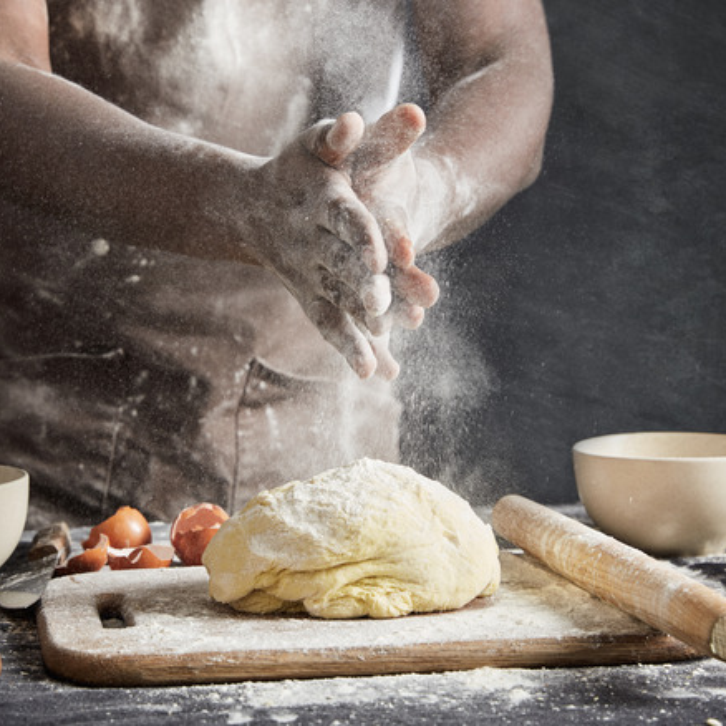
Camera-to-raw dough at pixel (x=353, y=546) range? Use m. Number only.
1.21
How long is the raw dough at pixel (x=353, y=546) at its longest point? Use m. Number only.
0.18
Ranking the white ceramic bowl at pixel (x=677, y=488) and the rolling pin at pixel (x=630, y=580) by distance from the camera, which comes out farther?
white ceramic bowl
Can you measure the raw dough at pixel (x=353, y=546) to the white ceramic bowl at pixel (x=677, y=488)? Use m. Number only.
0.31
